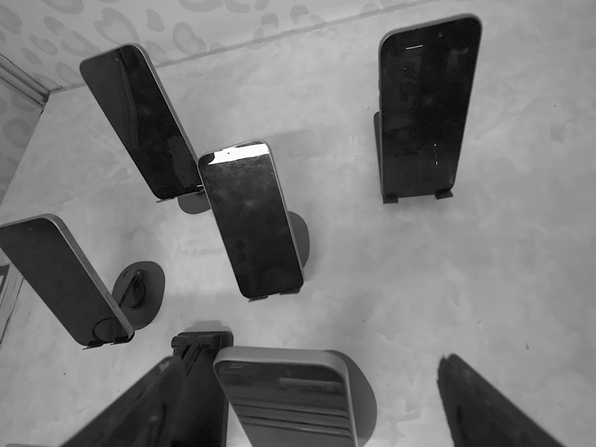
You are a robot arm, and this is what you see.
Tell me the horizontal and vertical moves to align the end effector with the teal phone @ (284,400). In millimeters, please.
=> Move 12 mm left and 58 mm down to align with the teal phone @ (284,400).
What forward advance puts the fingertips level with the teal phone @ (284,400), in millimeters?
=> Looks like 25 mm.
